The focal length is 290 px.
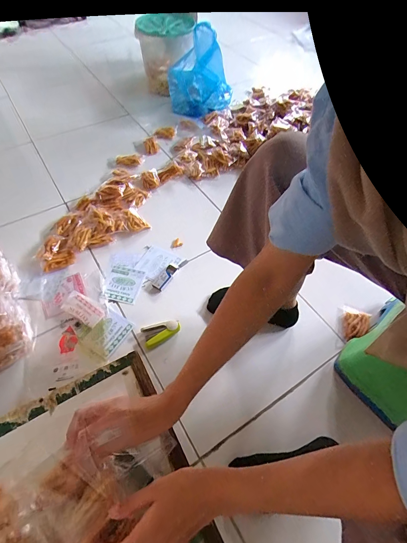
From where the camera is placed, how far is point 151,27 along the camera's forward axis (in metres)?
1.16

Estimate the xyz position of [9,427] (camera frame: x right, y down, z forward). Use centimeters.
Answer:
(-26.6, 21.3, 39.2)

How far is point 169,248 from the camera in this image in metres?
0.80

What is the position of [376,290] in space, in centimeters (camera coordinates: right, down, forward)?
(42.2, 4.6, 69.7)

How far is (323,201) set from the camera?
0.844ft

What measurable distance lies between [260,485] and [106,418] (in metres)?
0.19

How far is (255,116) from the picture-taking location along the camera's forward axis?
1.11 metres

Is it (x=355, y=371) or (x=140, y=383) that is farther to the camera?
(x=355, y=371)

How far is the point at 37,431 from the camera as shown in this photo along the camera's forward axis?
0.39 m

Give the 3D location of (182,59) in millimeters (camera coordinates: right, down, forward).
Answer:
(-81, -819, 1107)

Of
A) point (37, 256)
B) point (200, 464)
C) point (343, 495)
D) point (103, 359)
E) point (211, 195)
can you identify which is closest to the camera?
point (343, 495)

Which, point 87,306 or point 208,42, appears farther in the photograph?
point 208,42

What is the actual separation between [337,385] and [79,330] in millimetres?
575

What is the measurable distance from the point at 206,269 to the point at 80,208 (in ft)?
1.40

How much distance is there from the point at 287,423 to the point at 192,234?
0.53 m

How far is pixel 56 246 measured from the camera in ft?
2.50

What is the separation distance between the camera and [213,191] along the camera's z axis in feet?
3.12

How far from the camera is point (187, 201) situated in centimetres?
91.4

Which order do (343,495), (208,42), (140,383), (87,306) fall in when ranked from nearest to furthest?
(343,495)
(140,383)
(87,306)
(208,42)

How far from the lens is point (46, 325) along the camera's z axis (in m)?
0.67

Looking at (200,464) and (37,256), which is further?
(37,256)

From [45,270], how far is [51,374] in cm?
27.8

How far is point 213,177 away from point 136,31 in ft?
2.36
